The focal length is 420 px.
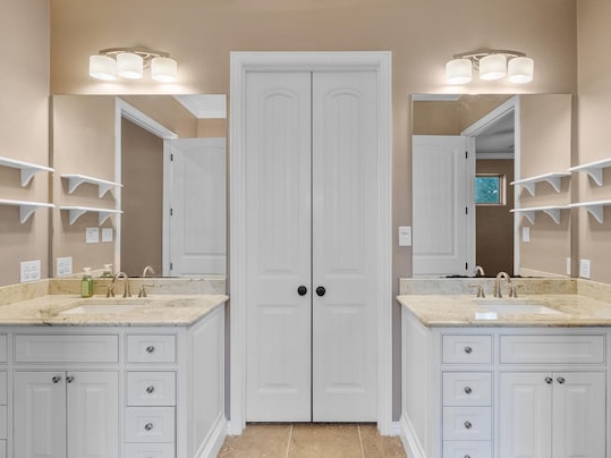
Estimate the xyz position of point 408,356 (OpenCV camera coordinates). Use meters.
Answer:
(0.61, 0.76, 2.52)

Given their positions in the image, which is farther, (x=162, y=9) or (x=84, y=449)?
(x=162, y=9)

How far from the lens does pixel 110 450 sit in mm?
1893

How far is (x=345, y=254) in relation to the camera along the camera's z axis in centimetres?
276

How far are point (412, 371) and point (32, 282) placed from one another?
2.28m

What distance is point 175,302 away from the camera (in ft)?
7.98

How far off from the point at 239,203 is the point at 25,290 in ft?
4.38

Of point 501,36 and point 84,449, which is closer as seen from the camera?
point 84,449

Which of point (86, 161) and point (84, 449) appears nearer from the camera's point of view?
point (84, 449)

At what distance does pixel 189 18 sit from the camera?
8.77 feet

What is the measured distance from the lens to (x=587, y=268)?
255 cm

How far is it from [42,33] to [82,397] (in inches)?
86.6

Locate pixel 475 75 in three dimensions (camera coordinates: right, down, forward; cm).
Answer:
(108, -97, 270)

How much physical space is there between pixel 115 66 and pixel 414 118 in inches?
74.6

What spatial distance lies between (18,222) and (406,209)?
229cm

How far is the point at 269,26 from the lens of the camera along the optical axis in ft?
8.82

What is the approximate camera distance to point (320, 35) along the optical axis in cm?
269

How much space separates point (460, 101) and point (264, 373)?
7.00ft

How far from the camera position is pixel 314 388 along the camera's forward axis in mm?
2751

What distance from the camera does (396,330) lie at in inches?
105

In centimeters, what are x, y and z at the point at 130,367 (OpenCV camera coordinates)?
(-80, 63, 190)
